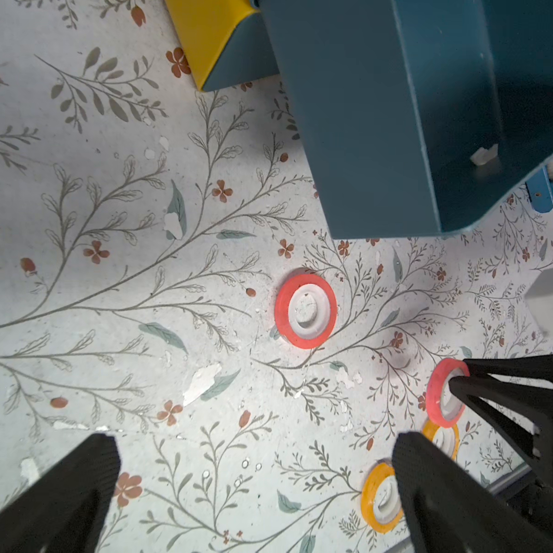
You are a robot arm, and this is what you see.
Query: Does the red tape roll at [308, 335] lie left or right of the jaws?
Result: right
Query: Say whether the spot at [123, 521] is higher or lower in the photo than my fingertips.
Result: lower
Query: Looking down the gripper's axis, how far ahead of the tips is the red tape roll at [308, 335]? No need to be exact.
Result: approx. 133 mm
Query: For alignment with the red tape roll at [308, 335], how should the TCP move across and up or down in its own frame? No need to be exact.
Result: right by 34 mm, then down by 61 mm
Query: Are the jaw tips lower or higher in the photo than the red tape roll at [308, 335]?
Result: lower
